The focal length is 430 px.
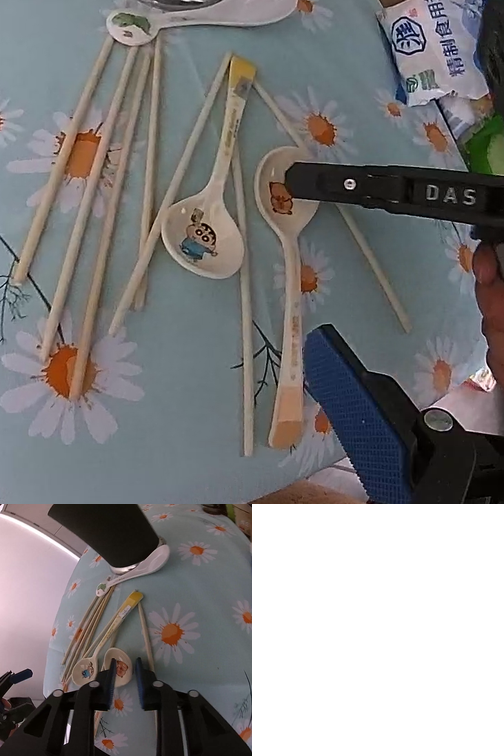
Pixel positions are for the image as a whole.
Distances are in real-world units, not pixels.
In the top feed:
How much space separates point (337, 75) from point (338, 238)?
0.132 meters

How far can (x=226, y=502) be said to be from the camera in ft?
0.593

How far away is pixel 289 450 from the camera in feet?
0.662

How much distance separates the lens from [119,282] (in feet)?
0.610

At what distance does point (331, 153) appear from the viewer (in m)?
0.271

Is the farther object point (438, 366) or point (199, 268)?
point (438, 366)

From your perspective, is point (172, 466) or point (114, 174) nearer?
point (172, 466)

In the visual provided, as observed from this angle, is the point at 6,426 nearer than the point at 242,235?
Yes

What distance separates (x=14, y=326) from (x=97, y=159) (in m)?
0.090

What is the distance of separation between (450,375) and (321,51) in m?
0.253

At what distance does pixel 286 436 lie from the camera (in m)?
0.199

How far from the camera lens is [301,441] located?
0.677 feet

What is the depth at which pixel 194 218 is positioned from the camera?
0.209 metres

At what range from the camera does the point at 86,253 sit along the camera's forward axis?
18.3 cm

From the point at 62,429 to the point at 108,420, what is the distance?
0.020 metres

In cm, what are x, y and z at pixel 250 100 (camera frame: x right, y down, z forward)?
(0.2, -9.3, 25.4)

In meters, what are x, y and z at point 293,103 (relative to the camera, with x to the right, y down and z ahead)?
(0.030, -0.096, 0.270)
